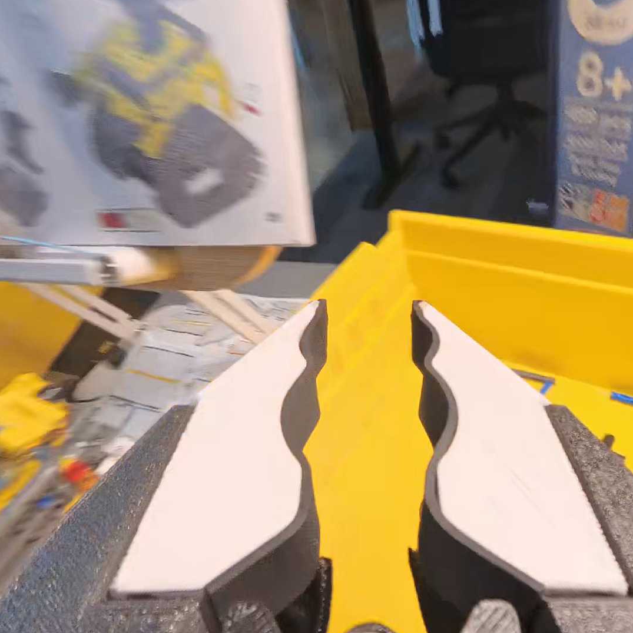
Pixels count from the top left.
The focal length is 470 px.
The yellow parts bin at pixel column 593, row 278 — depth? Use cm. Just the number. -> 23.8
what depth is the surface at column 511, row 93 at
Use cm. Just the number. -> 180.6
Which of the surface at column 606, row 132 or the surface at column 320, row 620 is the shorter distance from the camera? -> surface at column 320, row 620
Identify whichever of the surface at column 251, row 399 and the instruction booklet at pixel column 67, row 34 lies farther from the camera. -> instruction booklet at pixel column 67, row 34
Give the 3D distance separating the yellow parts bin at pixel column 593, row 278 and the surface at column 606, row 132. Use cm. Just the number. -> 8.6
